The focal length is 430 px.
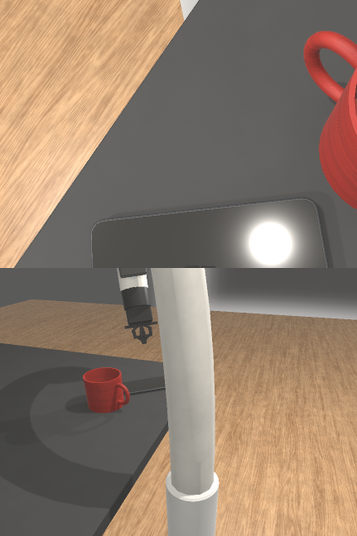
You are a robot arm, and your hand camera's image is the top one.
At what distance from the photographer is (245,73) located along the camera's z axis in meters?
0.319

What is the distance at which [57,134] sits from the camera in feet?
3.899

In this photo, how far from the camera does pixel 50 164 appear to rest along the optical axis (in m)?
1.163

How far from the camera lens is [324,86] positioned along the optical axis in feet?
0.927

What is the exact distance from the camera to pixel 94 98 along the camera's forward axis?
1.211m

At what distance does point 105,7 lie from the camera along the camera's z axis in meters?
1.304

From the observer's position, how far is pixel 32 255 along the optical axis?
0.295 meters

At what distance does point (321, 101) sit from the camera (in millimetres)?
304

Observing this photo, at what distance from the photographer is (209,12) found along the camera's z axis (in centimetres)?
33.9
